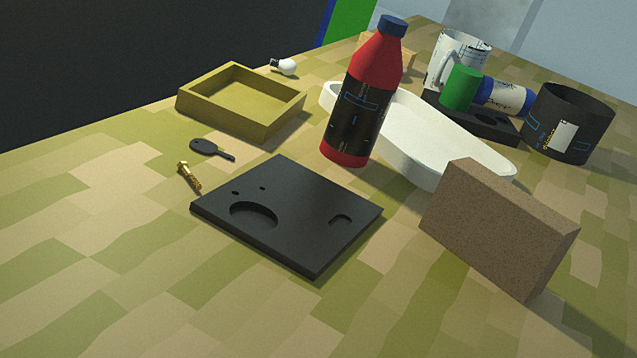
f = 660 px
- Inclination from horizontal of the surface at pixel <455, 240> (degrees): 90
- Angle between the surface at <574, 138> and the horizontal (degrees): 89
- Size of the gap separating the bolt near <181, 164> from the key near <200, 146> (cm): 3.9
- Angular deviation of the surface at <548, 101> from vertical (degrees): 0
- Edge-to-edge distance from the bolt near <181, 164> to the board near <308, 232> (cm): 1.0
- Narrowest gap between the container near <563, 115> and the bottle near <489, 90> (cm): 3.2
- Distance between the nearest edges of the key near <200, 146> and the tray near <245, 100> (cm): 4.5
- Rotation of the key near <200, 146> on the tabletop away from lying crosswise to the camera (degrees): 15
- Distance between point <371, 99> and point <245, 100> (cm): 17.7
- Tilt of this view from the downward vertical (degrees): 64
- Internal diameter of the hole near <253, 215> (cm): 4.4
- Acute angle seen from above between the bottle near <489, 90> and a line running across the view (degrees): 1
